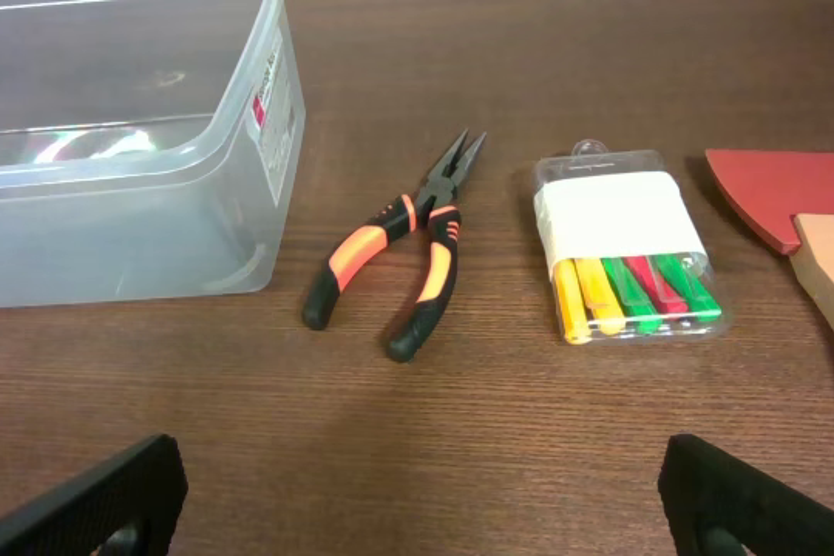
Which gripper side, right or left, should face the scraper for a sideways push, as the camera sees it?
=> right
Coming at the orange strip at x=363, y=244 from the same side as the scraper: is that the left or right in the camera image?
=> right
